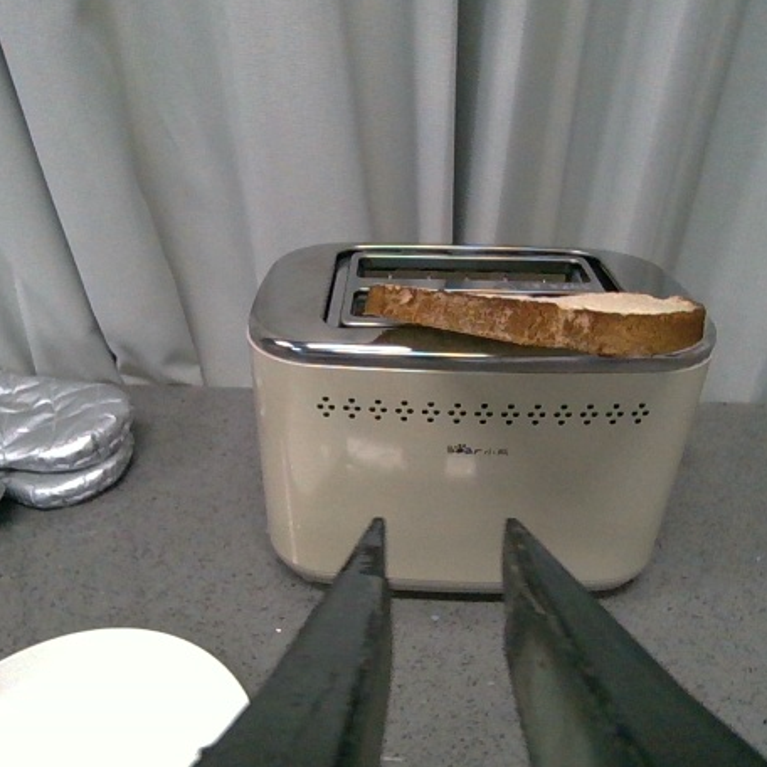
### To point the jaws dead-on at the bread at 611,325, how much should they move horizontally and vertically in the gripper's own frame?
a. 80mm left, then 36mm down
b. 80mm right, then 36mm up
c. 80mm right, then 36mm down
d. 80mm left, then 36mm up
c

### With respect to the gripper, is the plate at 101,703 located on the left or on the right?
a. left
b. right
a

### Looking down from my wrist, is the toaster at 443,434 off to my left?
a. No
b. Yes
a

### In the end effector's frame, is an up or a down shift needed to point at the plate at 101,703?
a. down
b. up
a

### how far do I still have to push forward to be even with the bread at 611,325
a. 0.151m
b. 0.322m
a

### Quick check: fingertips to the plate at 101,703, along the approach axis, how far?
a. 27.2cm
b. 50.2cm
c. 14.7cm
c

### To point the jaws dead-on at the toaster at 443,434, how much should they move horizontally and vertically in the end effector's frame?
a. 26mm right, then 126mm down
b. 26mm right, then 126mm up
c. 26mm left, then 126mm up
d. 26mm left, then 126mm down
a

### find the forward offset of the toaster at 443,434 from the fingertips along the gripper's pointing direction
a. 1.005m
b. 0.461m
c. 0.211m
c

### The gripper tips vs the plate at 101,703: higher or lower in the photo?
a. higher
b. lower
a

